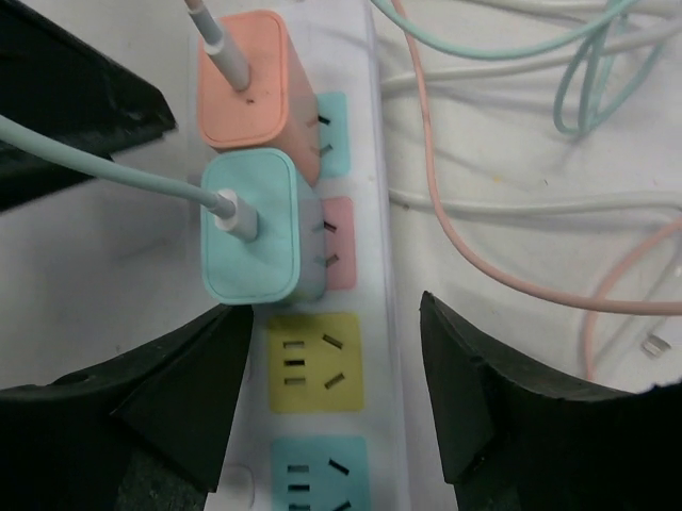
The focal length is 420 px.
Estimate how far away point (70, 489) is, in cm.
6.0
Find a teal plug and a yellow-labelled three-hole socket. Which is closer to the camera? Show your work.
Teal plug: at (280, 266), depth ≈ 10.9 cm
Yellow-labelled three-hole socket: at (313, 350), depth ≈ 14.6 cm
Compare the depths: 10.9 < 14.6
Answer: teal plug
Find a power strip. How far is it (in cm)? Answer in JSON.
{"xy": [318, 435], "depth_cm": 14.2}
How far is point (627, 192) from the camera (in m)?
0.185
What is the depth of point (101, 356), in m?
0.182
